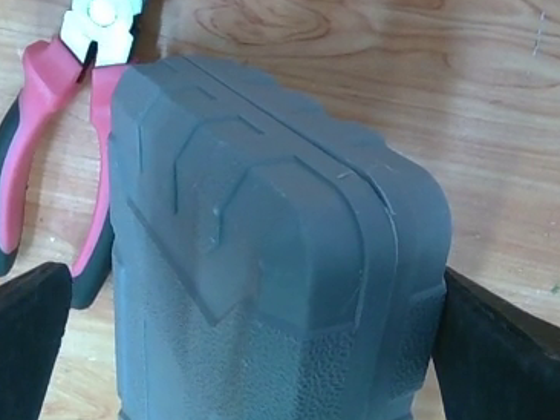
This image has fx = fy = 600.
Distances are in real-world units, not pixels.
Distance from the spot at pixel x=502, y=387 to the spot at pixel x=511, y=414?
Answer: 0.005 m
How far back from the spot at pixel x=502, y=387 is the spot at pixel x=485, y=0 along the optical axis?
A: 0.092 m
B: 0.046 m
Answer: A
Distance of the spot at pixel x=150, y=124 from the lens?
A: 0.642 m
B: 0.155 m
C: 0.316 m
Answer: B
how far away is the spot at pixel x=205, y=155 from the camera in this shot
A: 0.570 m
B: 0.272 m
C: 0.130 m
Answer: C
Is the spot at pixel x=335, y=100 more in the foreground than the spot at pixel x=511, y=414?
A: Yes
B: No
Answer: B
